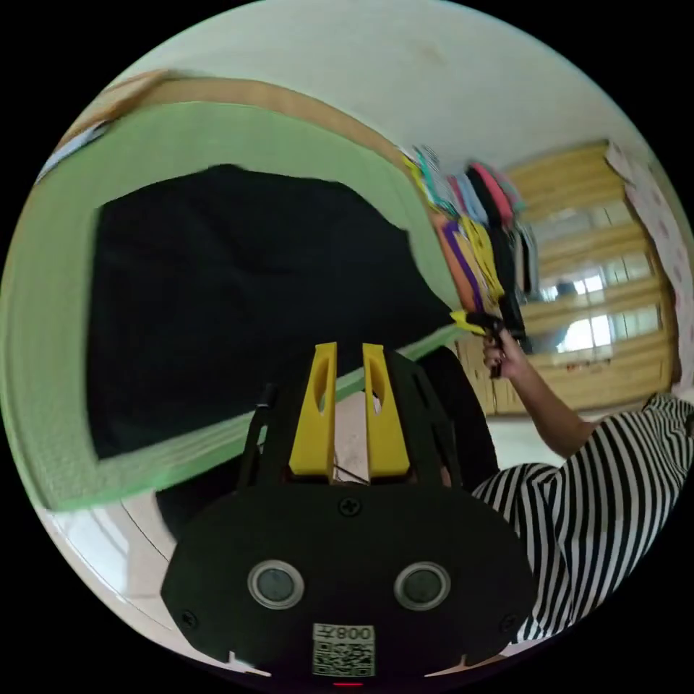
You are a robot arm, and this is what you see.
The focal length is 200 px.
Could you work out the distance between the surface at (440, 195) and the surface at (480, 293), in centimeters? 54.0 centimeters
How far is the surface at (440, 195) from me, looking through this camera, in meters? 0.762 meters
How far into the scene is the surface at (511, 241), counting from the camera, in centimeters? 88.4 centimeters
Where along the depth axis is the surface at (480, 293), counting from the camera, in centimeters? 69.4 centimeters
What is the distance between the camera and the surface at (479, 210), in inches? 37.5 inches
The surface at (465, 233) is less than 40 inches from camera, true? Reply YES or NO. YES
